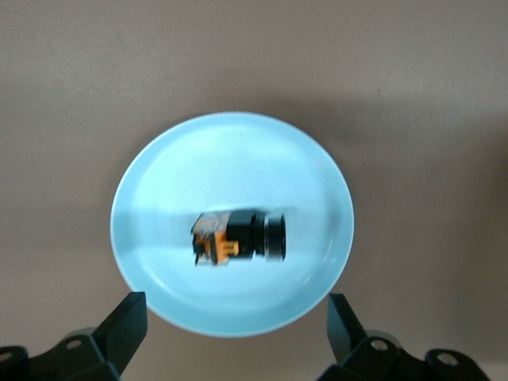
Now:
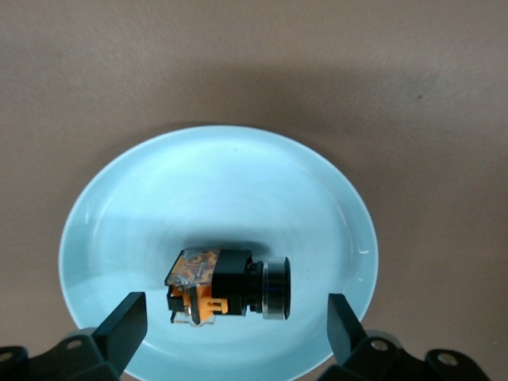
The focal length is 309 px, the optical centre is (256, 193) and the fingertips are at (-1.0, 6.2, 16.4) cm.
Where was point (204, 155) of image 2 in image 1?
[216, 138]
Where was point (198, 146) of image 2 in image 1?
[212, 131]
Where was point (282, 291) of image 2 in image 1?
[279, 237]
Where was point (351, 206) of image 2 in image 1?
[331, 176]
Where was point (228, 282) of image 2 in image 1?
[238, 230]
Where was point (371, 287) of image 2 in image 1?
[349, 240]
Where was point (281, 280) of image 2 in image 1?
[278, 229]
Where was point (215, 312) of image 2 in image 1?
[229, 254]
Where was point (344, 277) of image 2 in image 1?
[329, 234]
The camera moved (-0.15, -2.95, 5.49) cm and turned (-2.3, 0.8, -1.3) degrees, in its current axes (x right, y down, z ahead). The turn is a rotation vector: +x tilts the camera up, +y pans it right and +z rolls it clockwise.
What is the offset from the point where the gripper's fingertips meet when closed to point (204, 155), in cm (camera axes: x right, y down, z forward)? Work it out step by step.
Match in image 1: (216, 138)
Lens distortion: small
With the camera's turn undone = (216, 138) rotated by (2.3, -0.8, 1.3) degrees = (213, 124)
Parallax in y = 124 - 155 = -31 px
Pixels from centre = 124 - 193 = -69 px
Depth = (focal length * move down - pixels from centre * move ahead) / parallax = (309 * (-2.95) - (-69) * 5.49) / (-31) = (-911.55 - (-378.81)) / (-31) = -532.74 / (-31) = 17.2 cm
Right of the camera = (x - centre x) * depth / focal length = (204 - 256) * 17.2 / 309 = -2.9 cm
Down from the camera = (y - centre y) * depth / focal length = (155 - 193) * 17.2 / 309 = -2.1 cm
Offset = (right, down, depth) - fingertips = (-2.9, -2.1, 17.2) - (-1.0, 6.2, 16.4) = (-1.9, -8.3, 0.8) cm
Is that point where the fingertips would close? no
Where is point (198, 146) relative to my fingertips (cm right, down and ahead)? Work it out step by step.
Match in image 1: (212, 131)
Lens distortion: small
With the camera's turn undone = (212, 131) rotated by (2.3, -0.8, 1.3) degrees = (209, 117)
Parallax in y = 117 - 146 = -29 px
Pixels from centre = 117 - 193 = -76 px
Depth = (focal length * move down - pixels from centre * move ahead) / parallax = (309 * (-2.95) - (-76) * 5.49) / (-29) = (-911.55 - (-417.24)) / (-29) = -494.31 / (-29) = 17.0 cm
Right of the camera = (x - centre x) * depth / focal length = (198 - 256) * 17.0 / 309 = -3.2 cm
Down from the camera = (y - centre y) * depth / focal length = (146 - 193) * 17.0 / 309 = -2.6 cm
Offset = (right, down, depth) - fingertips = (-3.2, -2.6, 17.0) - (-1.0, 6.2, 16.4) = (-2.2, -8.8, 0.6) cm
Is that point where the fingertips would close? no
